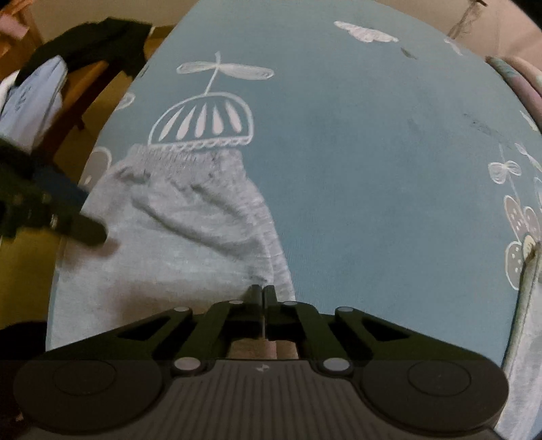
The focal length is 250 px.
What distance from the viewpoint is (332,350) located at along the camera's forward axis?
64 millimetres

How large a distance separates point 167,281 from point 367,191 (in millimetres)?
184

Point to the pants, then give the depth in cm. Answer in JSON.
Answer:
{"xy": [190, 237], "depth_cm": 18.2}

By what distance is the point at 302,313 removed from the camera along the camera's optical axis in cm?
9.0

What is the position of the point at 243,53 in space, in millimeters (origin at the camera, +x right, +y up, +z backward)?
(-29, 250, -291)

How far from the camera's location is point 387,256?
192 mm

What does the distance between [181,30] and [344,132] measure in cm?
35.3

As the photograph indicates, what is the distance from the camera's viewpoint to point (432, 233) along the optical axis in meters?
0.201

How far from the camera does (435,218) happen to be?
206 millimetres

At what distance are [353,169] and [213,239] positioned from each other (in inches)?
5.58

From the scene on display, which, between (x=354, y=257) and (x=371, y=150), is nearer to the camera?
(x=354, y=257)

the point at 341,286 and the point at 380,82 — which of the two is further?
the point at 380,82

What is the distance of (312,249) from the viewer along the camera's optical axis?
19.3 centimetres

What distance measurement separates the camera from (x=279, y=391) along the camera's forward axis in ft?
0.160

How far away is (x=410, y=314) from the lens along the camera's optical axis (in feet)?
0.584

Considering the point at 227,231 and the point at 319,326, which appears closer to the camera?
the point at 319,326

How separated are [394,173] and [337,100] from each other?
110mm

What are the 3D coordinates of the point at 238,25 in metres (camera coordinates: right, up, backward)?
(-0.044, 0.356, -0.328)
